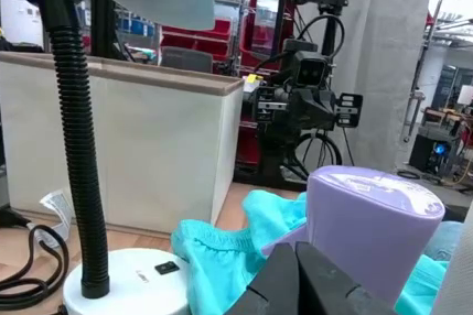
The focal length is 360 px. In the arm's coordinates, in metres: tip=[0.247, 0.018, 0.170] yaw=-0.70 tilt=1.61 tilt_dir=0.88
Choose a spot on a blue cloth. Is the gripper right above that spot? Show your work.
Blue cloth: at (222, 253)
Where the gripper would land: below the picture
Error right in the picture ≈ -0.029 m
Error up in the picture ≈ 0.295 m
Picture right, in the arm's axes = (cos(yaw), sin(yaw)) = (cos(-0.70), sin(-0.70)) = (0.765, -0.644)
Picture up, in the arm's axes = (-sin(yaw), cos(yaw)) = (0.644, 0.765)
Move = error right × picture right + error up × picture up = -0.029 × (0.765, -0.644) + 0.295 × (0.644, 0.765) = (0.168, 0.244) m
Target = tip + move = (0.247, 0.018) + (0.168, 0.244) = (0.415, 0.262) m
Distance to move = √(0.168² + 0.244²) = 0.296 m
Lined up (within 0.02 m)? 0.296 ≥ 0.02, so no
